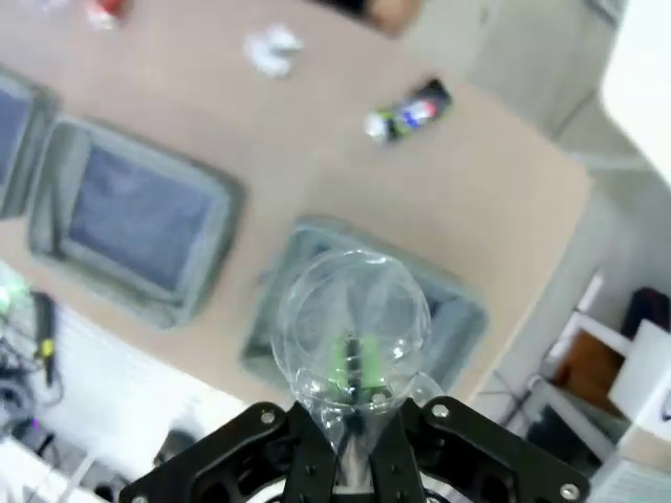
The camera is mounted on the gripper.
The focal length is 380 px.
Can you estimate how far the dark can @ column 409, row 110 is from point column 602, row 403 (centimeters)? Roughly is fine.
approximately 196 cm
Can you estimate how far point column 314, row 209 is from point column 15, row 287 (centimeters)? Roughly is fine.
approximately 73 cm
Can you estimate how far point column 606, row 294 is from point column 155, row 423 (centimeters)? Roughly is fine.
approximately 187 cm
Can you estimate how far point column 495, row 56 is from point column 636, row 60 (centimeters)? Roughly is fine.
approximately 95 cm
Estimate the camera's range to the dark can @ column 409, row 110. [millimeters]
approximately 451 mm
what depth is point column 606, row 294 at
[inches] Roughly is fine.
approximately 59 in
